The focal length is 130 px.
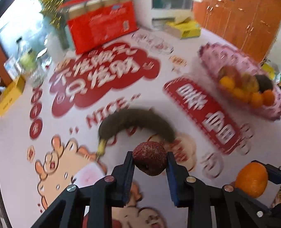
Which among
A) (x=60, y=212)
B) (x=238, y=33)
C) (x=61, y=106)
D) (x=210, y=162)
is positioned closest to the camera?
(x=60, y=212)

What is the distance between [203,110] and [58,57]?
0.547 metres

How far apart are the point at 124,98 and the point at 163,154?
7.41 inches

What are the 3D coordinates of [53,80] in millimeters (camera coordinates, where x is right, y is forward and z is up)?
(-294, 343, 120)

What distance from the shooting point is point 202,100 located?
0.852ft

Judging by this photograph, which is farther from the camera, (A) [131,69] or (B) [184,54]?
(B) [184,54]

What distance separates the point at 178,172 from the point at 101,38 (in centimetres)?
49.1

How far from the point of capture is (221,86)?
210mm

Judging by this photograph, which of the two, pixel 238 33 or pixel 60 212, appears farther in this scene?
pixel 238 33

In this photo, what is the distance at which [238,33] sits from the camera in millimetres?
1089

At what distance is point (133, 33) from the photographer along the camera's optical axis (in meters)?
0.473

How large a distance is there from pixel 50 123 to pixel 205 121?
348mm

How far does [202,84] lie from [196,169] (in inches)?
8.17

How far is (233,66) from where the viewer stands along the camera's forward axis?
9.06 inches

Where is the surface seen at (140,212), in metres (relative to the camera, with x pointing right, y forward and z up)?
(-0.002, 0.151, -0.151)

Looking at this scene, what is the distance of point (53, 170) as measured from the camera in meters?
0.189

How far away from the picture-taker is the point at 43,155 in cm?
20.6

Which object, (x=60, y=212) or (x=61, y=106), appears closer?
(x=60, y=212)

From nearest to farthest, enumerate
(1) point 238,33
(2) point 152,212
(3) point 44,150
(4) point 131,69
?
1. (2) point 152,212
2. (3) point 44,150
3. (4) point 131,69
4. (1) point 238,33

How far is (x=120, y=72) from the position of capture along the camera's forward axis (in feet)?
1.059

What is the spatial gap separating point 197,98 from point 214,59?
0.149 meters

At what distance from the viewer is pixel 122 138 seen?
0.222m

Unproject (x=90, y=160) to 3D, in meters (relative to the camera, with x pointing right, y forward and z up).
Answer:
(-0.090, 0.202, -0.080)
